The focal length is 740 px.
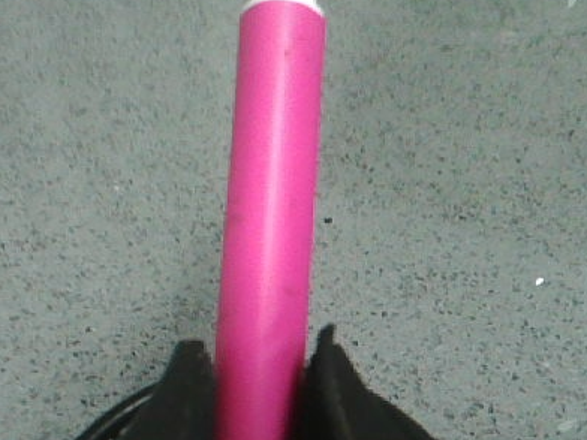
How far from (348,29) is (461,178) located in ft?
0.444

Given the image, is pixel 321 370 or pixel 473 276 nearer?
pixel 321 370

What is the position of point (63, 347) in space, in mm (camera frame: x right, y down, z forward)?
(-87, 48, 278)

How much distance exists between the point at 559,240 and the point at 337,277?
9.8 cm

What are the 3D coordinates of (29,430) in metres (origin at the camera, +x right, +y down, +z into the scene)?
(-0.091, 0.072, 0.255)

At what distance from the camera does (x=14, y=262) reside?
0.305 meters

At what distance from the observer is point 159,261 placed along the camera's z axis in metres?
0.308

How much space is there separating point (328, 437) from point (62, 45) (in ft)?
1.237

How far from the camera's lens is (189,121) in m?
0.372

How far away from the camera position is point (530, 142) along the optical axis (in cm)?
36.5

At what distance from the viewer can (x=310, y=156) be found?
0.368 feet

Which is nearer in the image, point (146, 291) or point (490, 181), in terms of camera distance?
point (146, 291)

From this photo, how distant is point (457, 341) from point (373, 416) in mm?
201

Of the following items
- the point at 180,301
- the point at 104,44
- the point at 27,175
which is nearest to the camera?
the point at 180,301

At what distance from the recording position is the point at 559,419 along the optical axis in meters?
0.264

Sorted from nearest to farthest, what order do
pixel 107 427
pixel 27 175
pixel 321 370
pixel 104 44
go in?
pixel 321 370
pixel 107 427
pixel 27 175
pixel 104 44

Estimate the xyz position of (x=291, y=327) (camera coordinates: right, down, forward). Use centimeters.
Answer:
(0.0, 1.5, 10.6)

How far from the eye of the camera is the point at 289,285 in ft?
0.349

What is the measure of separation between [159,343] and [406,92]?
0.637ft

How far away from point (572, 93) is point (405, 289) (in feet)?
0.546

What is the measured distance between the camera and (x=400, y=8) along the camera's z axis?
17.70 inches

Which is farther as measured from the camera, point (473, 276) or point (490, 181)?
point (490, 181)

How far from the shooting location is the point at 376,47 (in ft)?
1.377
